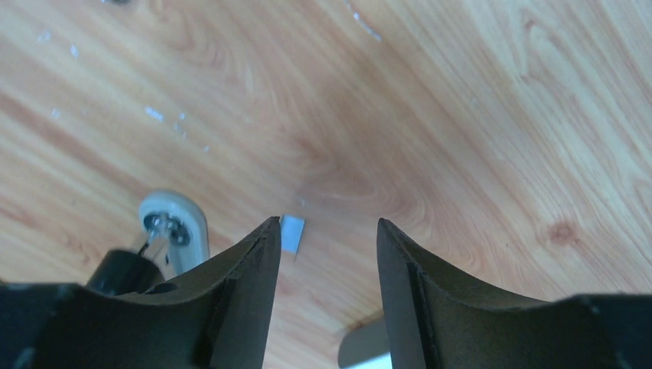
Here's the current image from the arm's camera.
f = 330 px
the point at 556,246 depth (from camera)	16.1 cm
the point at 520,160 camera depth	13.6 cm
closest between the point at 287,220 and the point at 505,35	the point at 505,35
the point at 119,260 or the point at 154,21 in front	the point at 154,21
